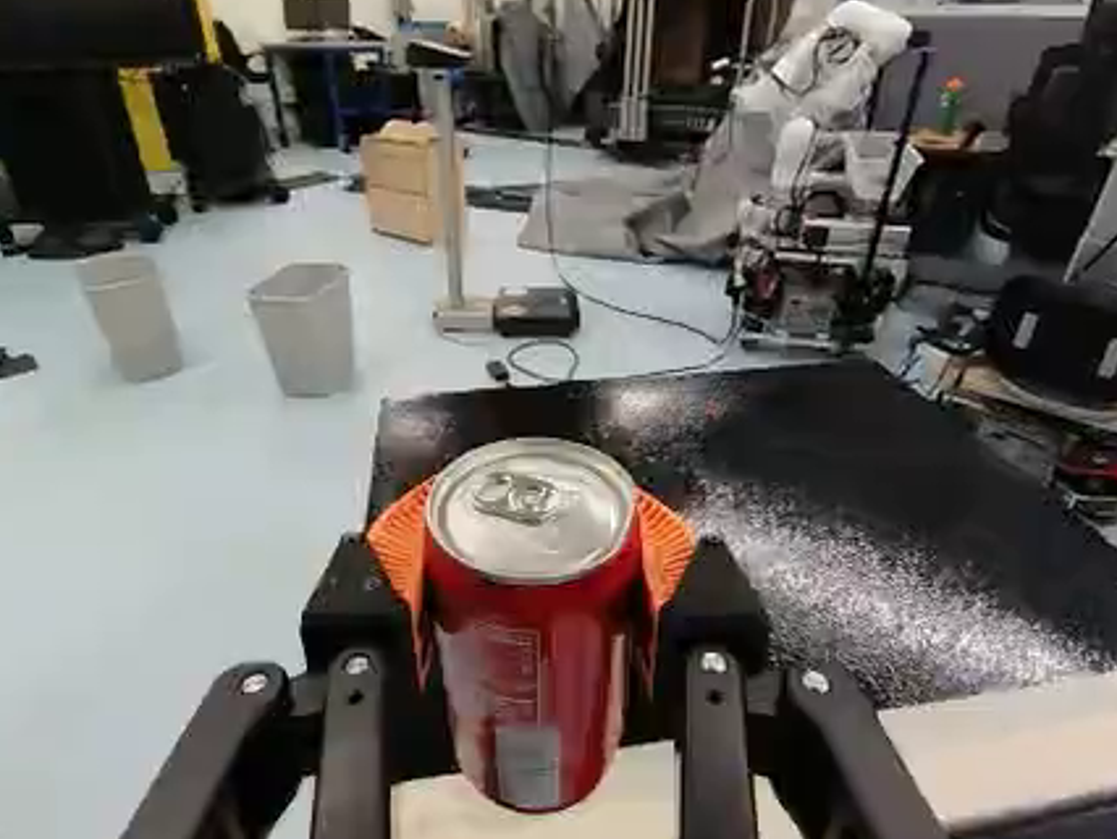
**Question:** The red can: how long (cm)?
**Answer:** 11.6 centimeters

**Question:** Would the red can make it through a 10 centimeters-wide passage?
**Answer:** Yep

